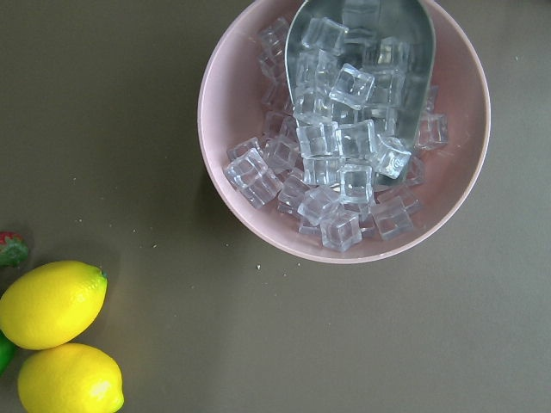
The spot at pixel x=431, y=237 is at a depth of 36.8 cm.
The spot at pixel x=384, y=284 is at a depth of 36.9 cm.
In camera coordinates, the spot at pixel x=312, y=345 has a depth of 37.1 cm.
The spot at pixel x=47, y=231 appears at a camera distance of 37.1 cm.
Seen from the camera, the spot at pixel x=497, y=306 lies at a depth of 36.8 cm.
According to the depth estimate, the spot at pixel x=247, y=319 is 37.1 cm from the camera.
